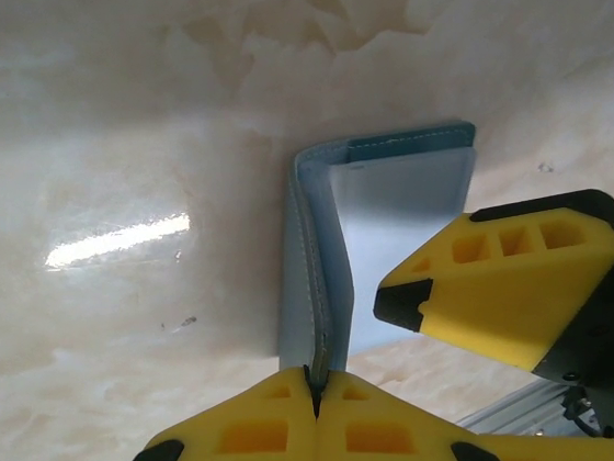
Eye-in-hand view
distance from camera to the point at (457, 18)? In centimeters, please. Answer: 14.9
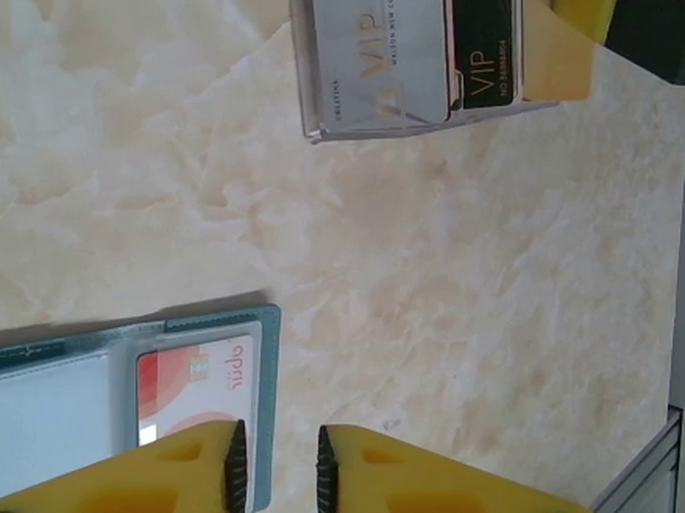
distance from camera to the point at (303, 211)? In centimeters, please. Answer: 29.6
